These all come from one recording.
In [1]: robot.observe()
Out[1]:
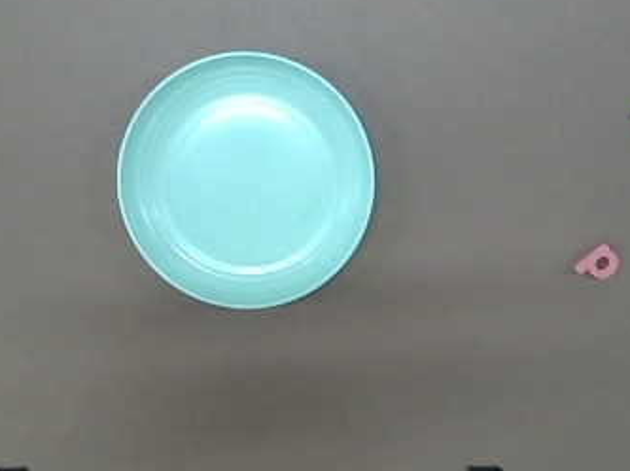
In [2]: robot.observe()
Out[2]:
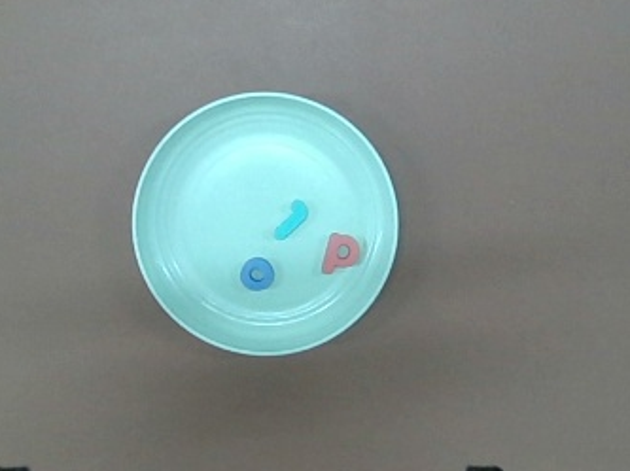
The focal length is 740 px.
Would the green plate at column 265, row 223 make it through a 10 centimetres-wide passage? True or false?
False
